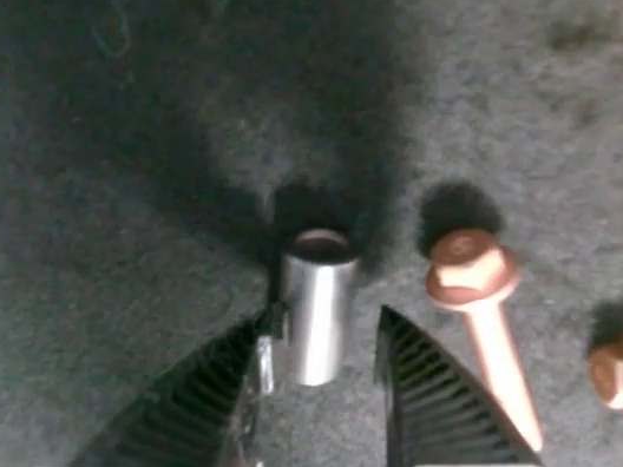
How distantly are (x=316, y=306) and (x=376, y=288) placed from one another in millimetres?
26

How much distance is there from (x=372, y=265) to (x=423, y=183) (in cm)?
2.5

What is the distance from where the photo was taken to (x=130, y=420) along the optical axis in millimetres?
91

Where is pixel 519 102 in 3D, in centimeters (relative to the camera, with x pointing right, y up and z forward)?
(4.5, 2.9, 11.7)

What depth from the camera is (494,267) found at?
12.5 cm

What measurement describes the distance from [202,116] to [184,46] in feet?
0.049

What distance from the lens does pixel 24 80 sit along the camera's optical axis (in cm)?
11.5

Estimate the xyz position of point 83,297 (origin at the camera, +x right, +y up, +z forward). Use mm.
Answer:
(-61, -17, 143)

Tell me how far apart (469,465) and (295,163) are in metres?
0.072

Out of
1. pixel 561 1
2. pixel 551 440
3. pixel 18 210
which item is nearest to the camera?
pixel 561 1

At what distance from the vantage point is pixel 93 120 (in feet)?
0.392

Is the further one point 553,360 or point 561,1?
point 553,360

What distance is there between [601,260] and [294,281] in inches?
3.08

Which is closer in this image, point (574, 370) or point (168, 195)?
point (168, 195)

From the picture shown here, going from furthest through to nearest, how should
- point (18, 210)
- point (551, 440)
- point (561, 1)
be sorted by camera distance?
1. point (551, 440)
2. point (18, 210)
3. point (561, 1)

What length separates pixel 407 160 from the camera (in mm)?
123

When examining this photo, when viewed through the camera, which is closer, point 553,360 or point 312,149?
point 312,149

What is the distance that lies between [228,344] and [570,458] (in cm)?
12.5

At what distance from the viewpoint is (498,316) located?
13.6cm

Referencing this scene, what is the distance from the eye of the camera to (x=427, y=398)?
98 mm

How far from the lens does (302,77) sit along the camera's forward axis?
115mm

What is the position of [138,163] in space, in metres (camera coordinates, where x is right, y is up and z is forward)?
(-0.040, 0.016, 0.124)

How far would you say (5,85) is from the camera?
0.380ft
